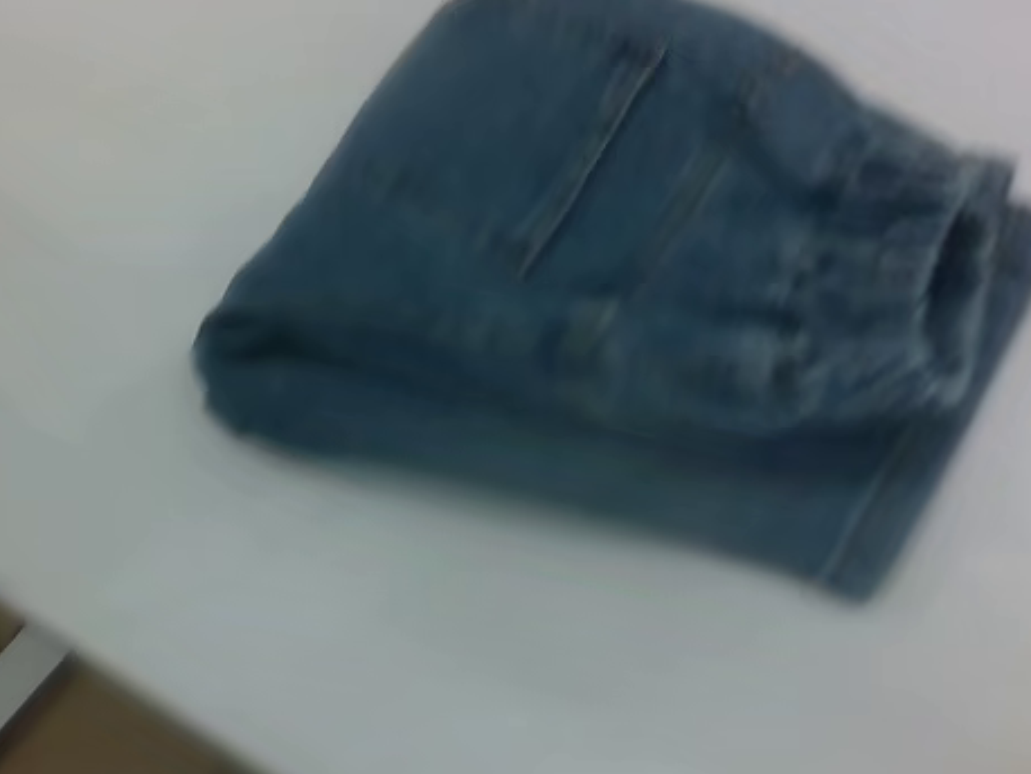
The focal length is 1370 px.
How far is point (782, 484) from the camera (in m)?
0.46
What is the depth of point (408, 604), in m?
0.47
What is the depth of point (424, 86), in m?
0.56
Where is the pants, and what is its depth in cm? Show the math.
Position in the image: (638, 266)
Opposite edges: (316, 178), (1000, 360)
Size in pixels = sqrt((1000 - 316)**2 + (360 - 178)**2) = 708 px
Physical size ~ 26.0 cm
Depth = focal length * physical size / size in pixels = 1370 * 26.0 / 708 = 50.3 cm
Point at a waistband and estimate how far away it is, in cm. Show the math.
Position in the image: (908, 246)
Opposite edges: (801, 270), (984, 305)
Size in pixels = sqrt((984 - 801)**2 + (305 - 270)**2) = 186 px
Physical size ~ 6.0 cm
Depth = focal length * physical size / size in pixels = 1370 * 6.0 / 186 = 44.2 cm
